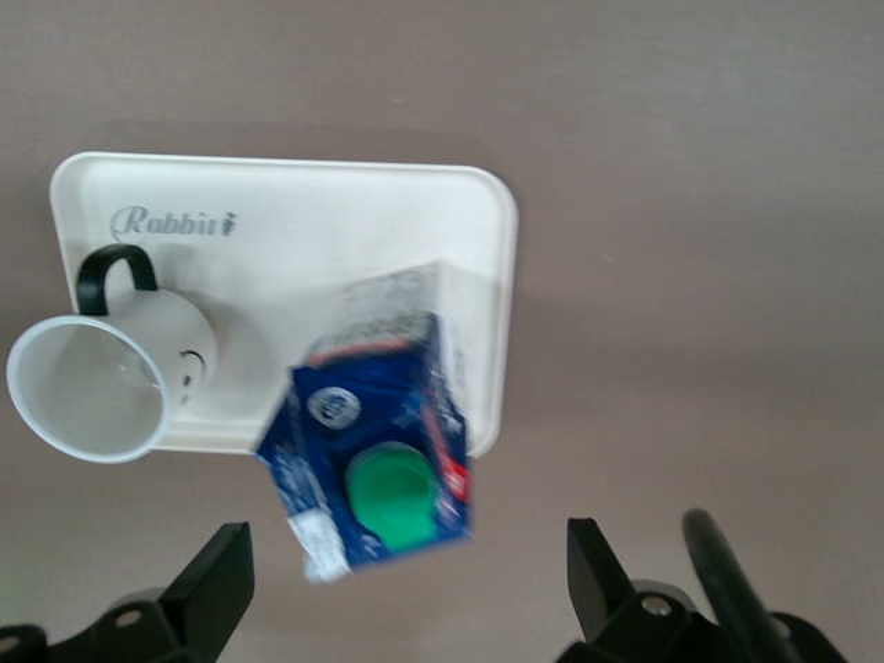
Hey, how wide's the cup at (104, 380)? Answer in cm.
My estimate is 8.1 centimeters.

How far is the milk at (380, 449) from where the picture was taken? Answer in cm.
The camera is 20.2 centimeters from the milk at (380, 449).

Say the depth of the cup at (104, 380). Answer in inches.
About 14.3 inches from the camera.

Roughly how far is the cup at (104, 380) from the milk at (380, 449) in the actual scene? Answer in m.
Somewhere around 0.265 meters.

